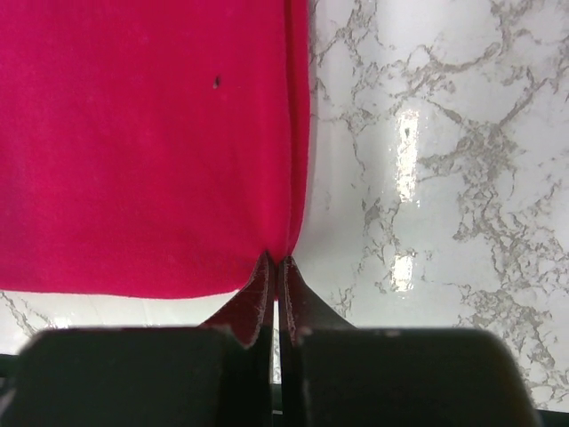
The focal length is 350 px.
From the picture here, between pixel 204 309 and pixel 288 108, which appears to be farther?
pixel 204 309

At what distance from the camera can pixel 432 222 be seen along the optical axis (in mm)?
137

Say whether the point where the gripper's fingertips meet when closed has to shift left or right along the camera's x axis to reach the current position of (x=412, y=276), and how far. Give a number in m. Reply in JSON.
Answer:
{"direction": "right", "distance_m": 0.056}

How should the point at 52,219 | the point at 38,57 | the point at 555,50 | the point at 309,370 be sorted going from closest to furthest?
the point at 309,370, the point at 555,50, the point at 38,57, the point at 52,219

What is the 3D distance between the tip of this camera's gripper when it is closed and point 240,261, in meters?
0.017

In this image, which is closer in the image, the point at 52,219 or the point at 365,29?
the point at 365,29

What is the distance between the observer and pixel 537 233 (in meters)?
0.130

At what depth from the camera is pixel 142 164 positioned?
14.4cm

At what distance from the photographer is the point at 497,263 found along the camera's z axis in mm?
137

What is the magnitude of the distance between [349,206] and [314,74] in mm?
53

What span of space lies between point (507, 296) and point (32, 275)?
0.221 metres

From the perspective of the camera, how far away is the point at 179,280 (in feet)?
0.523

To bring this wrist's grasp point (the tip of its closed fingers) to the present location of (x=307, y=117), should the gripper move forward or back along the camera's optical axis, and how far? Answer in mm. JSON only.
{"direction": "back", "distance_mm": 19}

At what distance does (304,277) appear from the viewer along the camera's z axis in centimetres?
15.4

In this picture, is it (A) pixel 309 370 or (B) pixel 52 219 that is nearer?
(A) pixel 309 370

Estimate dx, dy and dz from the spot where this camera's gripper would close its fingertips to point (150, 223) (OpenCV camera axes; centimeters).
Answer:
(-5.6, -1.7, 0.3)

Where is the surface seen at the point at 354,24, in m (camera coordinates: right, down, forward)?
(0.025, -0.066, 0.120)

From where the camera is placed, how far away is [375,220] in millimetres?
141

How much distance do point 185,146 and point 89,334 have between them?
11.3 cm

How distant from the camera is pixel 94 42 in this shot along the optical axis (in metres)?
0.131

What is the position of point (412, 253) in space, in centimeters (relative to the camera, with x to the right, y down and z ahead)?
(5.3, 1.6, 14.2)

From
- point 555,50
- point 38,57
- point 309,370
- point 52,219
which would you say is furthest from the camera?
point 52,219

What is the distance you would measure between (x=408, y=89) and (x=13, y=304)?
0.230m

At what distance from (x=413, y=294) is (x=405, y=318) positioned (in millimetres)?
12

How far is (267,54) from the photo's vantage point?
122 millimetres

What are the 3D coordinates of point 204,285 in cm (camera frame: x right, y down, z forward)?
(-3.6, 3.2, 15.9)
